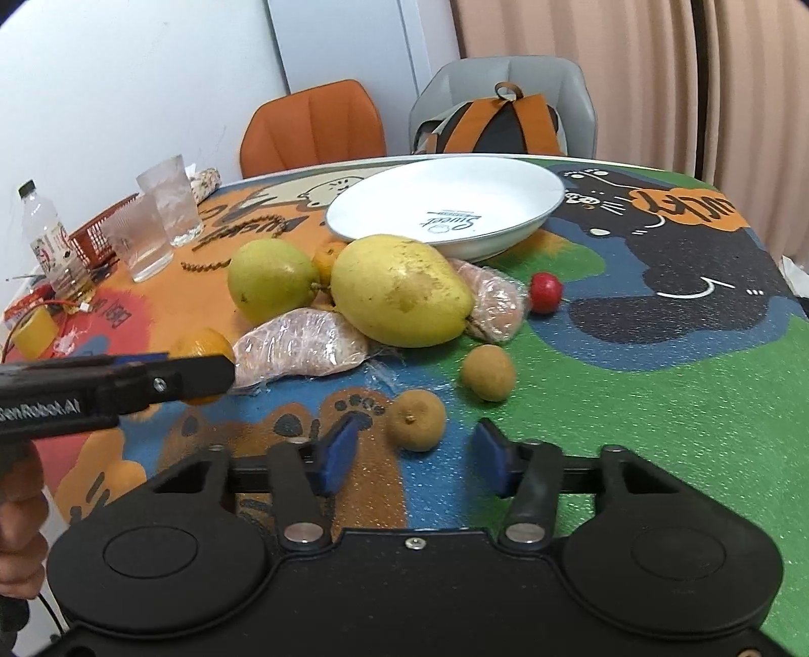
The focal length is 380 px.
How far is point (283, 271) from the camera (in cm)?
22.7
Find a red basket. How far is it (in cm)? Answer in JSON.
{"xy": [99, 256], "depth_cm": 53.2}
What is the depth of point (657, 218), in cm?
30.4
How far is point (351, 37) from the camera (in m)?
0.931
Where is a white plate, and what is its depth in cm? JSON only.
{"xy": [470, 206], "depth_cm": 34.9}
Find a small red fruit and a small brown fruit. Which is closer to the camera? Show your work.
Small red fruit: at (546, 288), depth ≈ 21.4 cm
Small brown fruit: at (487, 368), depth ≈ 17.5 cm
Depths: 17.5 < 21.4
Closer: small brown fruit
